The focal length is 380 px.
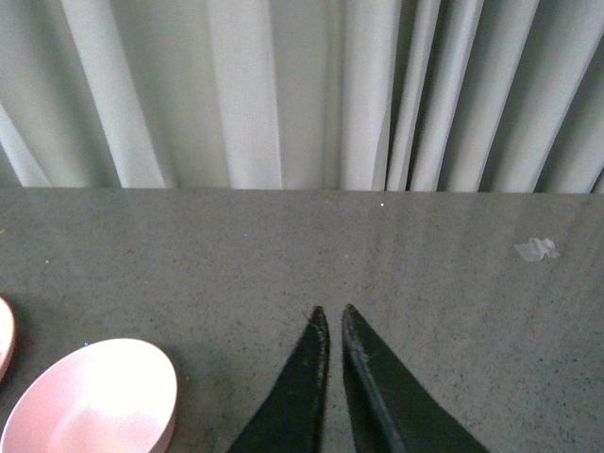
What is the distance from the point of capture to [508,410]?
31.7 centimetres

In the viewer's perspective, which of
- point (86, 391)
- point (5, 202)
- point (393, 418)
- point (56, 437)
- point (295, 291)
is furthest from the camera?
point (5, 202)

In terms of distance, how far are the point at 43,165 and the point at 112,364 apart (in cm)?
43.0

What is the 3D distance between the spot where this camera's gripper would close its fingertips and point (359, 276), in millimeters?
357

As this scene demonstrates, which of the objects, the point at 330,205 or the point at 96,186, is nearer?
the point at 330,205

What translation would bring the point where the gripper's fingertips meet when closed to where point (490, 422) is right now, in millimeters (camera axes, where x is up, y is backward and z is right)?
(-136, -208, 148)

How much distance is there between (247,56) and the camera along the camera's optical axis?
0.483 m

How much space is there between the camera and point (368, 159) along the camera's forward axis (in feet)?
1.850

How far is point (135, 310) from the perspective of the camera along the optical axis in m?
0.408

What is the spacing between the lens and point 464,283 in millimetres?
441

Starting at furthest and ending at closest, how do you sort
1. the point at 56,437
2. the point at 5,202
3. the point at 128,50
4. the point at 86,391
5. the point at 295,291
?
the point at 5,202, the point at 128,50, the point at 295,291, the point at 86,391, the point at 56,437

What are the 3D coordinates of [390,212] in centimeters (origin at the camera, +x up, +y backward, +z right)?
(2.7, -56.3, 13.1)

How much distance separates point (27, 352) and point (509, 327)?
1.592 feet

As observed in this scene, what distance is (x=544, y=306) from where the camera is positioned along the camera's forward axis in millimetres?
412

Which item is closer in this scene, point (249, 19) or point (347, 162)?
point (249, 19)

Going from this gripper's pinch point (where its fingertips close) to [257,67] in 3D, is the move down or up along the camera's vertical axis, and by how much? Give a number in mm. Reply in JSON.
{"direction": "up", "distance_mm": 237}

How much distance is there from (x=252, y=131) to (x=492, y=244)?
370 millimetres

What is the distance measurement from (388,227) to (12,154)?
0.593 m

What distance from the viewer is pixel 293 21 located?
0.462 m

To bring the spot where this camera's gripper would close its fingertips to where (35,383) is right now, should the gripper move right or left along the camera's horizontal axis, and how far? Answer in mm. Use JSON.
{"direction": "left", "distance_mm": 217}

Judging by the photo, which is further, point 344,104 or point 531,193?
point 531,193

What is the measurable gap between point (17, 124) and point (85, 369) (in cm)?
42.7

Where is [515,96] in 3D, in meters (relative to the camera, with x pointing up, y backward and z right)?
(0.186, -0.516, 0.296)

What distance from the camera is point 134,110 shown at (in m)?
0.532

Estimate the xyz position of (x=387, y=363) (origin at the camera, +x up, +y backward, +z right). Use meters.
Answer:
(-0.027, -0.076, 0.017)

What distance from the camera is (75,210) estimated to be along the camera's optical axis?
1.853 ft

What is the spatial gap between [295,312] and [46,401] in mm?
228
